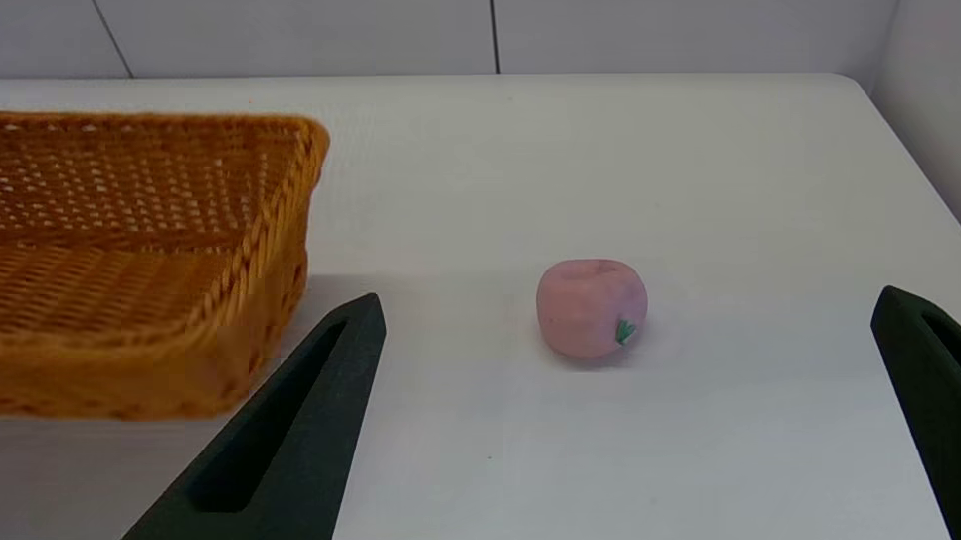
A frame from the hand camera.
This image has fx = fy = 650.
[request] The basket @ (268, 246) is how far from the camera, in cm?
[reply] Approx. 32.9 centimeters.
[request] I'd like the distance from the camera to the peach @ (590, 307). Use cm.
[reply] Approx. 36.0 centimeters.
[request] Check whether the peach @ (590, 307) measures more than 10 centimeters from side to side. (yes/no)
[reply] No.
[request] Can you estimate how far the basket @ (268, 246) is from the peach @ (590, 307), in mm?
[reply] Approx. 172 millimeters.
